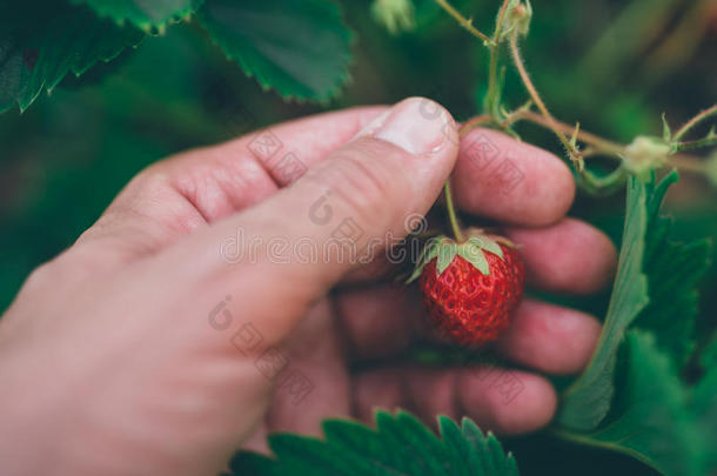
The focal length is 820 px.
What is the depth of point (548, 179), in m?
0.18
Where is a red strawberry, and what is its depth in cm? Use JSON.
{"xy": [471, 287], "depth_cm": 16.6}
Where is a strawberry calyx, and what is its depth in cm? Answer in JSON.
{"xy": [460, 249], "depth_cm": 16.7}
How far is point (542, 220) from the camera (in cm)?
18.5
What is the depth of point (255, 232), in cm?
13.8
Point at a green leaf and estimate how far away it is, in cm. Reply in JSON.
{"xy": [616, 320], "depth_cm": 15.8}
